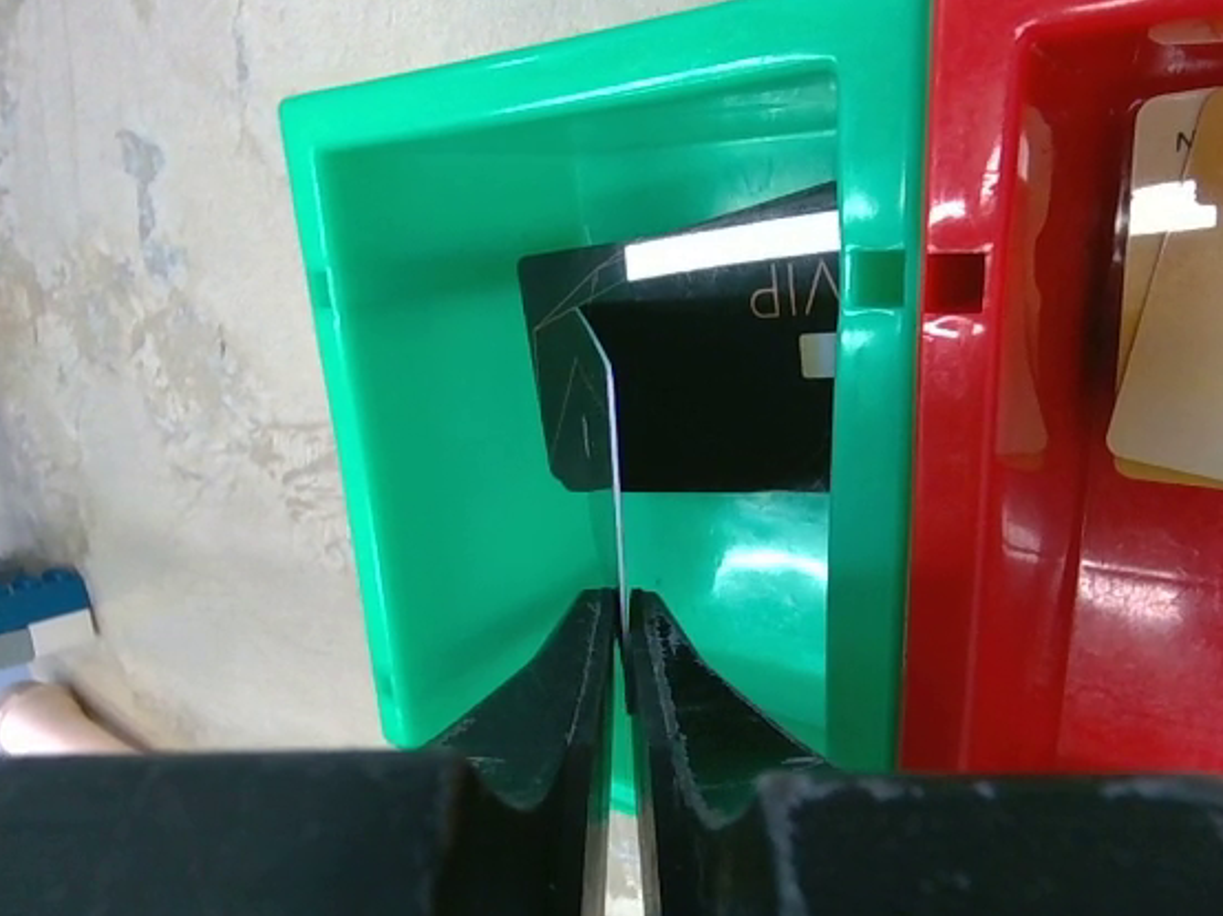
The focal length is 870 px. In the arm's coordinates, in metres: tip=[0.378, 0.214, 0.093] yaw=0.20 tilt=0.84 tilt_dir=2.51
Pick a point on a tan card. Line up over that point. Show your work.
Tan card: at (1217, 402)
Spot straight below the gripper: (814, 507)
Gap right in the picture ≈ 0.078 m
Gap up in the picture ≈ 0.037 m
Picture right, in the arm's axes = (cos(yaw), sin(yaw)) = (cos(0.20), sin(0.20)) = (0.980, 0.199)
Picture up, in the arm's axes = (-sin(yaw), cos(yaw)) = (-0.199, 0.980)
Move = gap right × picture right + gap up × picture up = 0.078 × (0.980, 0.199) + 0.037 × (-0.199, 0.980) = (0.069, 0.052) m
New position = tip + move = (0.378, 0.214) + (0.069, 0.052) = (0.447, 0.266) m
Length of the move = √(0.069² + 0.052²) = 0.086 m
Lined up already (within 0.02 m)? 0.086 ≥ 0.02, so no
